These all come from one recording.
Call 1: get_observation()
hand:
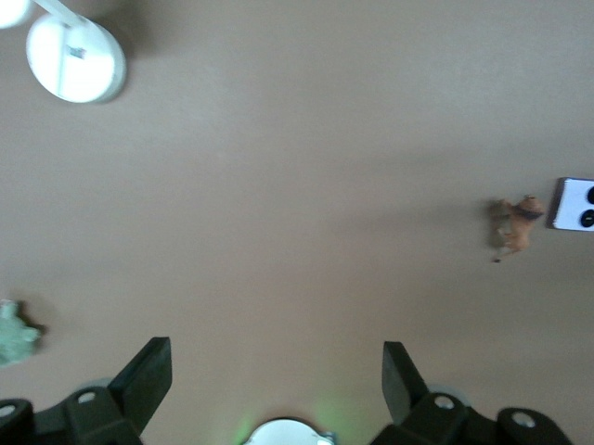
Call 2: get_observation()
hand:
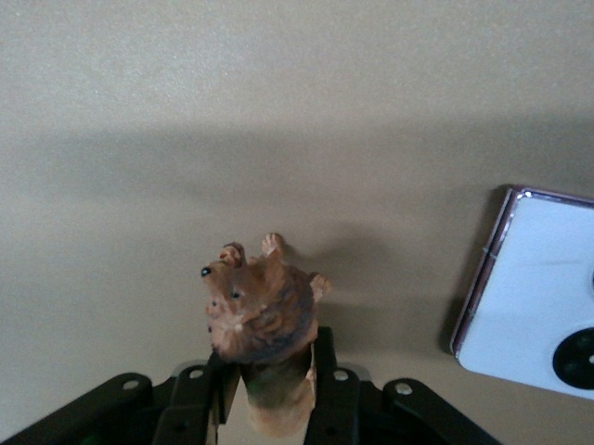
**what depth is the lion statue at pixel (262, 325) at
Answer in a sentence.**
That's 0.100 meters.

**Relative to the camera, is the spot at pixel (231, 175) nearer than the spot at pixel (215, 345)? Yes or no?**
No.

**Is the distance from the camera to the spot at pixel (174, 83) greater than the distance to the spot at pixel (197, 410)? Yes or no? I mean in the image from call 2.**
Yes.

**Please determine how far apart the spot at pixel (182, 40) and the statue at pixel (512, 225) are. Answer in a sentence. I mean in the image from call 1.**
I get 0.581 meters.

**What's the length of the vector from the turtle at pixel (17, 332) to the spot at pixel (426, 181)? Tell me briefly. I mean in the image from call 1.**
approx 0.745 meters

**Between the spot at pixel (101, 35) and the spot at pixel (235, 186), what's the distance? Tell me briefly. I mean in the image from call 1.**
Close to 0.279 meters.

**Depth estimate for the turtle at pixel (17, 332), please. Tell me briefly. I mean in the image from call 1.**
0.619 meters, roughly.

